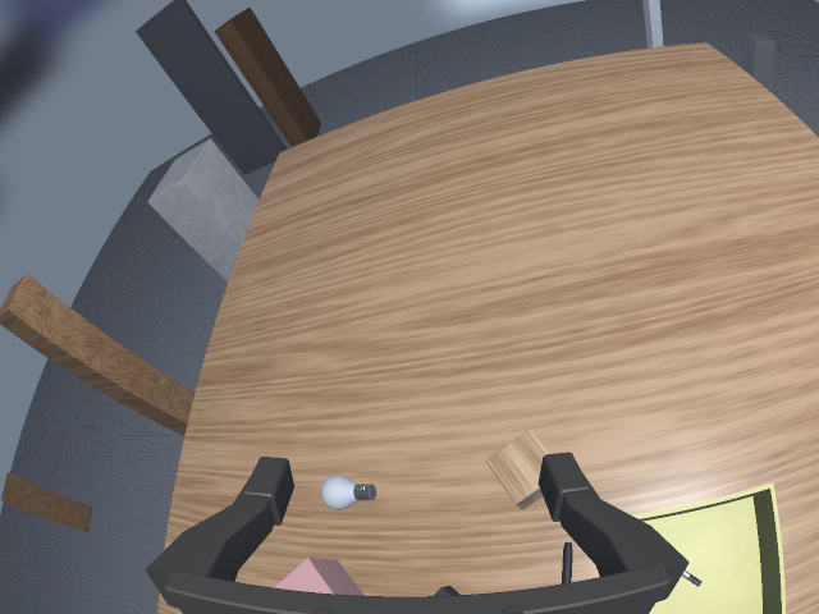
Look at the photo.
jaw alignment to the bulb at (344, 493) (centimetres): left by 6.6, down by 19.8
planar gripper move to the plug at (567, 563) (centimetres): right by 12.9, down by 20.5
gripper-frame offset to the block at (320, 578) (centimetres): left by 8.0, down by 23.3, forward by 12.5
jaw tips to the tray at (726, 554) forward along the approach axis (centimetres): 6.7
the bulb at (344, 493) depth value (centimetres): 37.1
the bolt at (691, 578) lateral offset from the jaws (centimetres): right by 22.6
